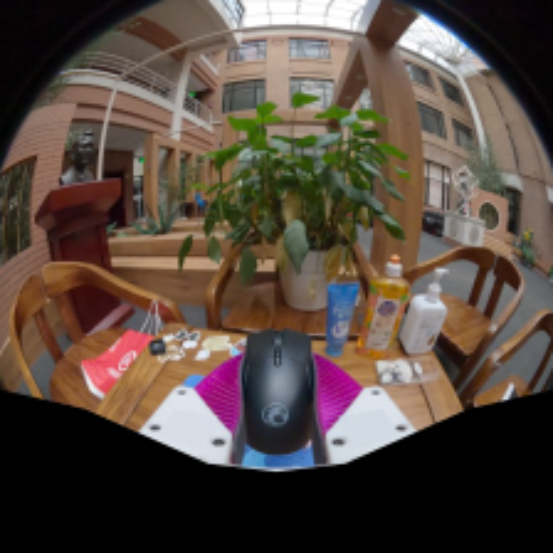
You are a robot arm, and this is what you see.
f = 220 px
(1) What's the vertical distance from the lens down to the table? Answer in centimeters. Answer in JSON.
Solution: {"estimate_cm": 31.7}
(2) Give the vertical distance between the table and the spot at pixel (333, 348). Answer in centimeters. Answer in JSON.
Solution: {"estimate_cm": 1.7}
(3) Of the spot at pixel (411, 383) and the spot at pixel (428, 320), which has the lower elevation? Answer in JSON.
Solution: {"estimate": "spot at pixel (411, 383)"}
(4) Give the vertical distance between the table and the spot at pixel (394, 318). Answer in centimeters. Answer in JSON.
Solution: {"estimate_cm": 10.6}
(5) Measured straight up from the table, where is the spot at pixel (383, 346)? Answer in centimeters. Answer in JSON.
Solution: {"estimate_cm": 3.7}
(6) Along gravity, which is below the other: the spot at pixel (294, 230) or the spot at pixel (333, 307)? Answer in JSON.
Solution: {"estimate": "spot at pixel (333, 307)"}
